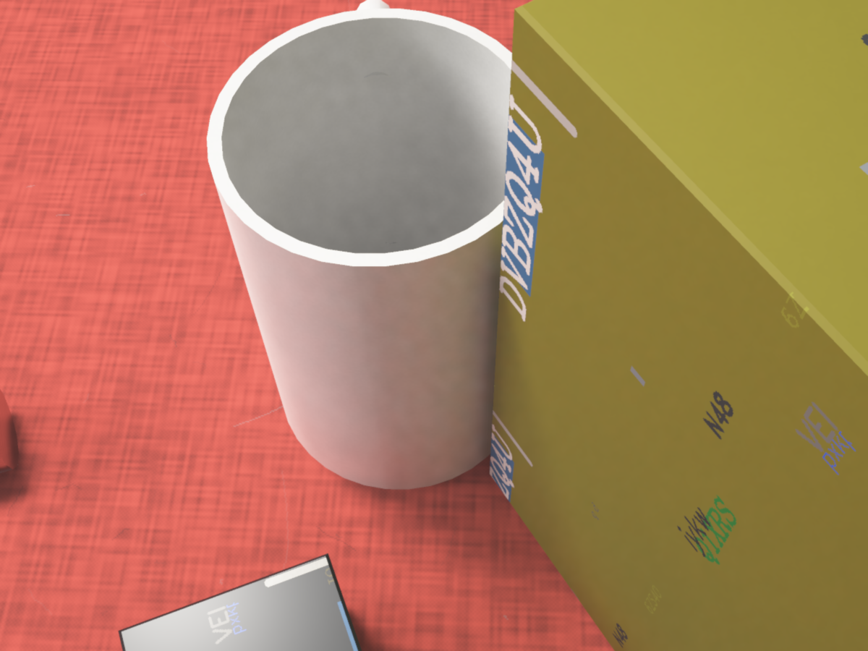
> Find the real distance, not the image one, between the mug at <373, 179> and the spot at <541, 532>.
~10.4 centimeters
> Depth to the spot at <399, 187>, please.
~29.4 centimeters
> i need the depth for the mug at <373, 179>
~29.0 centimeters
> Need the camera-distance difference: the spot at <132, 171> minus the spot at <360, 411>.
~10.1 centimeters
